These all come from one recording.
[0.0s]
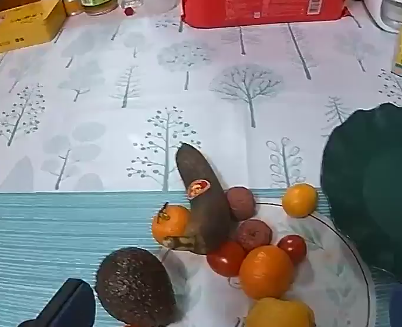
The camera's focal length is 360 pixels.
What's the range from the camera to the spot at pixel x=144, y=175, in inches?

15.3

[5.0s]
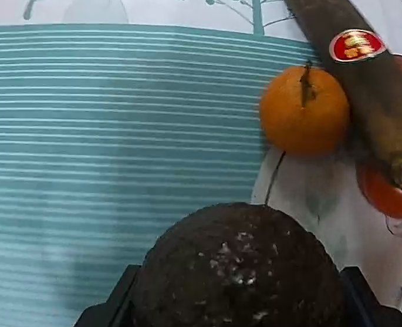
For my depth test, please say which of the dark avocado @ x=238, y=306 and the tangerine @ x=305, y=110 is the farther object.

tangerine

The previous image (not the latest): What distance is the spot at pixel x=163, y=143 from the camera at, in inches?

16.3

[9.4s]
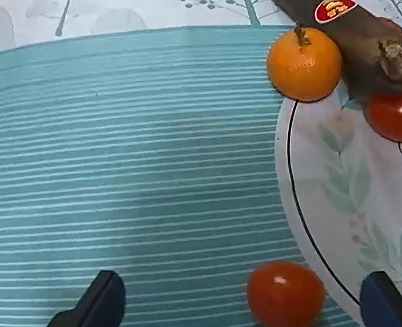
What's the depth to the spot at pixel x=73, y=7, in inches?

8.9

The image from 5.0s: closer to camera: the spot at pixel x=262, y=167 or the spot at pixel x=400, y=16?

spot at pixel x=262, y=167

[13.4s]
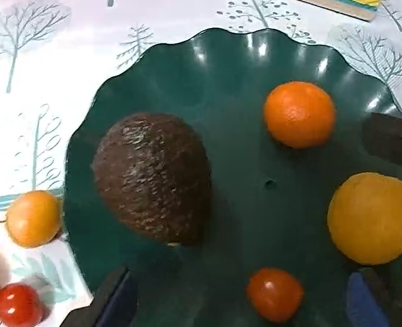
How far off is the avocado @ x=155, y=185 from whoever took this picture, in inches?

6.5

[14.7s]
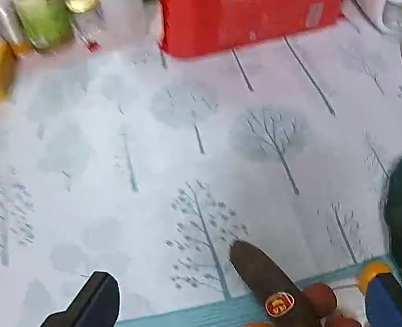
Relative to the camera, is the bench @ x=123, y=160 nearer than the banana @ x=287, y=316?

no

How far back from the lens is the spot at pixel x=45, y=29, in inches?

19.2

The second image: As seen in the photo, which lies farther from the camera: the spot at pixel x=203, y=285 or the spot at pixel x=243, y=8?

spot at pixel x=243, y=8

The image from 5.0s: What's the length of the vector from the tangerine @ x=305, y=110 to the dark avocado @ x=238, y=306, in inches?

3.5

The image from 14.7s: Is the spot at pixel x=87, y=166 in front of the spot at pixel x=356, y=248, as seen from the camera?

no

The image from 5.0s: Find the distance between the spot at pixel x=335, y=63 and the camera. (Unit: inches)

6.0

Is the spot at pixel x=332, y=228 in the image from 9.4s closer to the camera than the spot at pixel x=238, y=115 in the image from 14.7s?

yes

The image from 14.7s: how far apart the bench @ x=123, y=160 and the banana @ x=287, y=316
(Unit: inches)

9.6

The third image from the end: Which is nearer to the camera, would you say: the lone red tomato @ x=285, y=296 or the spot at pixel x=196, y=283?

lone red tomato @ x=285, y=296

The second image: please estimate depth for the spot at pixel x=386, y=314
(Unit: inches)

3.1

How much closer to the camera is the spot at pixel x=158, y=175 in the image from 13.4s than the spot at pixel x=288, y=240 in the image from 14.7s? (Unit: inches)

6.6

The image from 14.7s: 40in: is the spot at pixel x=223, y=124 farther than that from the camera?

no

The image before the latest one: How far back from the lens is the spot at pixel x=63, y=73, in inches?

10.4

